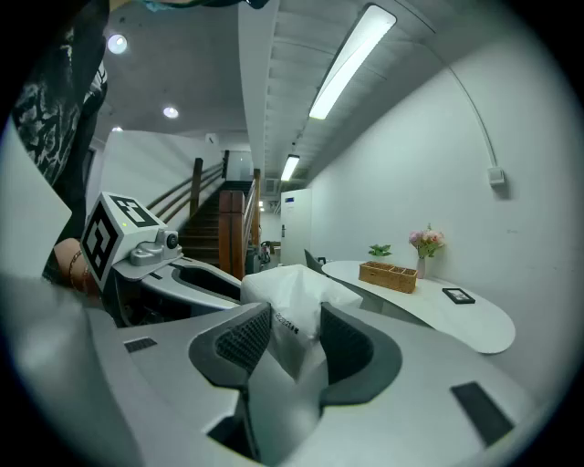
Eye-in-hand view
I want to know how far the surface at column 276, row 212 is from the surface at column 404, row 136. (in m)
4.089
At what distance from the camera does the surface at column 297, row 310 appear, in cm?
9.7
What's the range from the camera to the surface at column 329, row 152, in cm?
220.9
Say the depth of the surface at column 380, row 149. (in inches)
43.5
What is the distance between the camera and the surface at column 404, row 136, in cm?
81.3
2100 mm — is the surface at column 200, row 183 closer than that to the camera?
no
